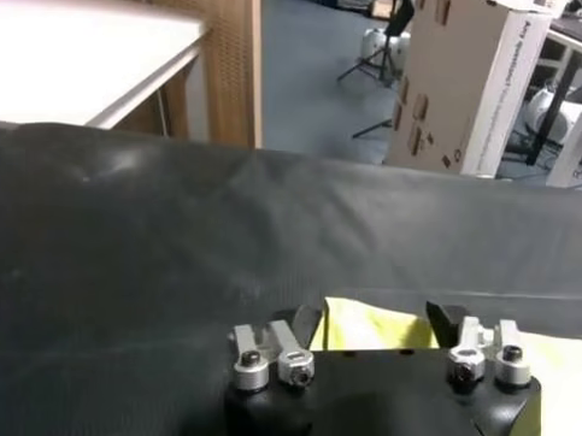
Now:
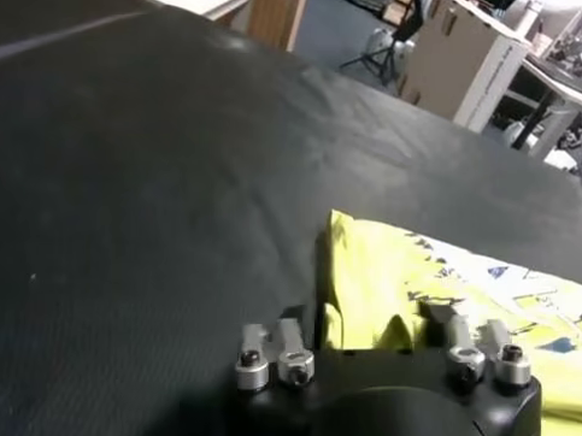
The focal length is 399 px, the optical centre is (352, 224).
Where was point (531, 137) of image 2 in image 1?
[565, 106]
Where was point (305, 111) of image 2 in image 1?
[229, 274]
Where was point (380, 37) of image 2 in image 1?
[373, 38]
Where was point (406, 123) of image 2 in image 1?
[413, 216]
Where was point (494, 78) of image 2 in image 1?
[515, 65]
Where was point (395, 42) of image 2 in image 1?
[390, 39]
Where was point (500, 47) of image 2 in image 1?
[514, 26]
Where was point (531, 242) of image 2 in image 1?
out of view
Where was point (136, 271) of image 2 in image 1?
out of view
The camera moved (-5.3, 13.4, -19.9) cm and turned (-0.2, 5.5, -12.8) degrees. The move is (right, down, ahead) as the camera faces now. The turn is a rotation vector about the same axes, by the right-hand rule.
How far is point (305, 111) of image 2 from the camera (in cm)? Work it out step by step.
In image 1: (229, 274)
Lens distortion: small
With the camera's turn undone = (229, 274) rotated by (0.2, -5.5, 12.8) degrees = (178, 241)
Disparity in y = 241 − 111 = 130 px
Pixels from centre = 241 − 224 = 17 px
Depth = (focal length × move down − pixels from centre × move ahead) ÷ disparity = (399 × 13.4 − 17 × (-19.9)) ÷ 130 = (5346.6 − (-338.3)) ÷ 130 = 5684.9 ÷ 130 = 43.7 cm
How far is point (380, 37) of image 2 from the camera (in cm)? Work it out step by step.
In image 1: (373, 38)
Lens distortion: small
With the camera's turn undone = (373, 38) rotated by (0.2, -5.5, 12.8) degrees = (376, 42)
Disparity in y = 42 − 37 = 5 px, too small to triangulate
Depth by eye ≈ 351.4 cm
